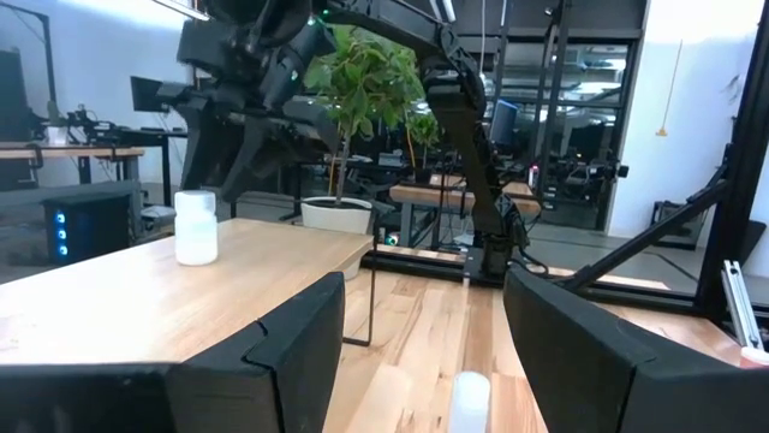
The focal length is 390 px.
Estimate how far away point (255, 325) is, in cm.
7.3
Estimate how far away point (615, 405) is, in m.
0.061
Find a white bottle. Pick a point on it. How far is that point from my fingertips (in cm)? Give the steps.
Where the fingertips would meet: at (424, 288), depth ≈ 11.0 cm
White bottle: at (196, 226), depth ≈ 32.5 cm
Ahead = object depth − fingertip depth = 32.5 − 11.0 = 21.5 cm
Right of the fingertips ≈ -17.1 cm
Down from the fingertips ≈ -1.4 cm
Straight-line distance = √(ahead² + right² + down²) = √(21.5² + (-17.1)² + (-1.4)²) = 27.5 cm
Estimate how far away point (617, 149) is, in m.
3.721
